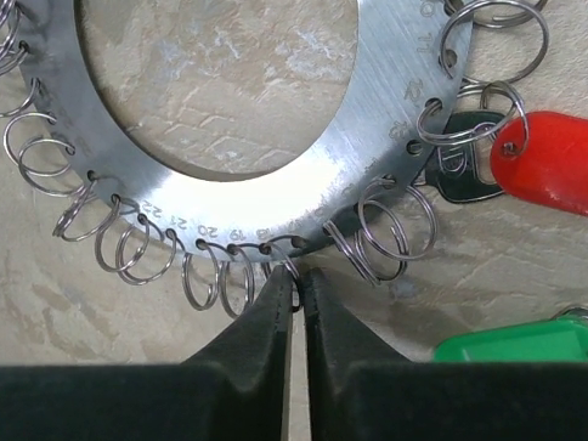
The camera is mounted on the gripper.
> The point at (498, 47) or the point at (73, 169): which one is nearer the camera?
the point at (498, 47)
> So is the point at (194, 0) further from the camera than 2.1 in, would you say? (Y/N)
Y.
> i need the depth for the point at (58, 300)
It's roughly 7.9 in from the lens.
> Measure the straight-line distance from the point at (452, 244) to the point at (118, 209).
The distance is about 4.4 in.
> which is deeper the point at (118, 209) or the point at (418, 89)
The point at (118, 209), I'd say.
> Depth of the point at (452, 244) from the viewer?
Close to 5.2 in.
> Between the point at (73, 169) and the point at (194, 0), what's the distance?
It's about 2.9 in.
